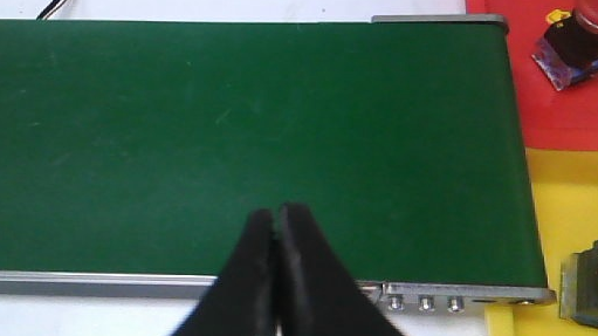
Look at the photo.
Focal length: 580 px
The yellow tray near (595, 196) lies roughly 308 mm from the fingertips.
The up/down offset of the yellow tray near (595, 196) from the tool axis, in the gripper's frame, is 111 mm down.
